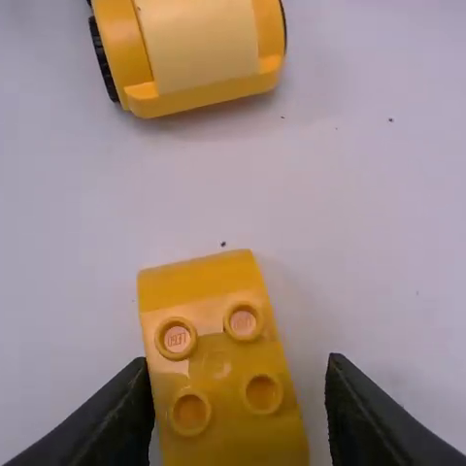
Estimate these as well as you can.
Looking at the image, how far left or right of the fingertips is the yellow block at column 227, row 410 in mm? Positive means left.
+3
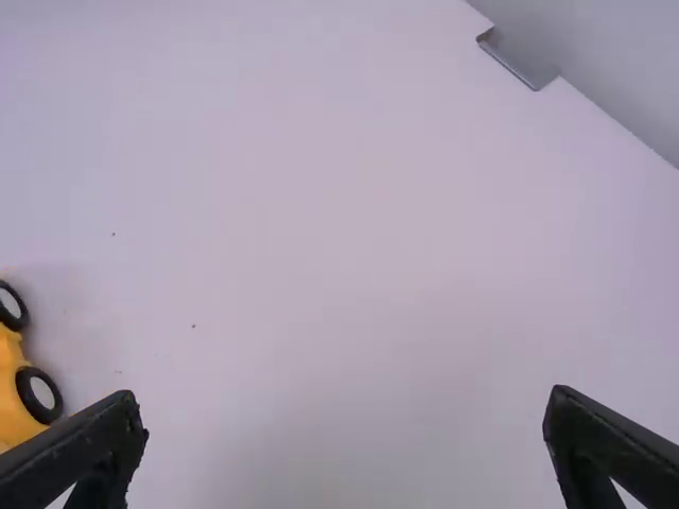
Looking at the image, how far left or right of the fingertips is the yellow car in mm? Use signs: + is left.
+130
